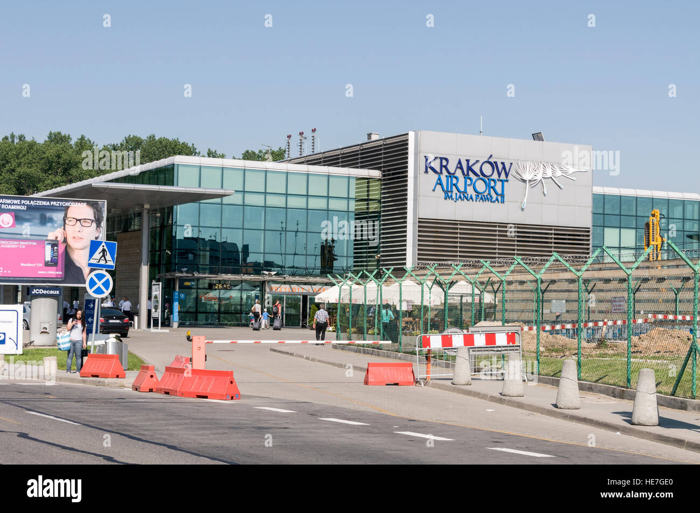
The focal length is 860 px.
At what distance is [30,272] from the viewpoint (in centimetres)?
3784

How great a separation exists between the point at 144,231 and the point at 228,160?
9.96 meters

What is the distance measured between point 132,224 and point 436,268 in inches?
954

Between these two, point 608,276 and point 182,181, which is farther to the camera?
point 182,181

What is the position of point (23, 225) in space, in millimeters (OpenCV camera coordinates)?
(-14409, -1380, 37812)

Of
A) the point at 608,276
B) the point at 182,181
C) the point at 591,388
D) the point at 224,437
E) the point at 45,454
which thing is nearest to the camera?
the point at 45,454

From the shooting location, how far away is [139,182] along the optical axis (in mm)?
59844

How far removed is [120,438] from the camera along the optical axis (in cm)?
1116

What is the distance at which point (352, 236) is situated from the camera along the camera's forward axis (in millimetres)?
58781

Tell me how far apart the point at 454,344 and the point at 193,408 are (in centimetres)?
768

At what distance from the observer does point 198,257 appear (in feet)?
178

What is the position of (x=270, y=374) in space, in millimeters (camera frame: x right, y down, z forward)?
(-2291, 3379, 24516)

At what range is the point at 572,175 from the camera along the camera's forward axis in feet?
195

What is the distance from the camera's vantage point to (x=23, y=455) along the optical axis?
964cm

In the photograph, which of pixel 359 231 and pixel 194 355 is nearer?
pixel 194 355

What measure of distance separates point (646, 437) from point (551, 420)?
2383 mm

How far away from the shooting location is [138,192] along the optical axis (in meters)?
45.0

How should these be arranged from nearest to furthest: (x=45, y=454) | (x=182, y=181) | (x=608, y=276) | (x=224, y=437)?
1. (x=45, y=454)
2. (x=224, y=437)
3. (x=608, y=276)
4. (x=182, y=181)

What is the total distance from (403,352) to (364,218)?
97.1 ft

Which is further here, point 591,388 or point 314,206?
point 314,206

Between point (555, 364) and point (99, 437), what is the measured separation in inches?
637

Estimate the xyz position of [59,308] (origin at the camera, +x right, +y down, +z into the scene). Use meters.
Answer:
(-17.31, 3.11, 50.97)

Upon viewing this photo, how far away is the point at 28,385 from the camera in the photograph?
20.0 metres
